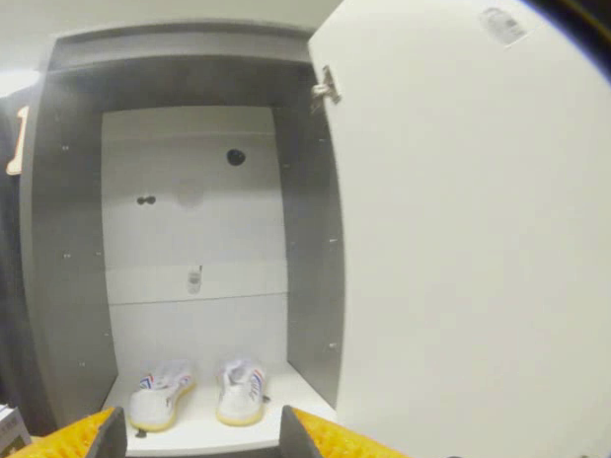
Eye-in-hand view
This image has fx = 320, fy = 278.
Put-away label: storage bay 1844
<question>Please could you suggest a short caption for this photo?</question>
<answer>White shoes in an open cabinet</answer>
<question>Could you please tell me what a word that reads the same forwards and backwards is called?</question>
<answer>A palindrome</answer>
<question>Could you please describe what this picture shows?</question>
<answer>A robot's wrist or hand-held gripper camera looks into an open grey cabinet with a white door, where a pair of white shoes sits at the bottom.</answer>
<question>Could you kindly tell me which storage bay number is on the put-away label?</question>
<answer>Storage bay 1844</answer>
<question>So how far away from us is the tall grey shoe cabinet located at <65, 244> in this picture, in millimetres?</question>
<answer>318 millimeters</answer>
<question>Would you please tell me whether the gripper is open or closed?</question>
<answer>The gripper is open.</answer>
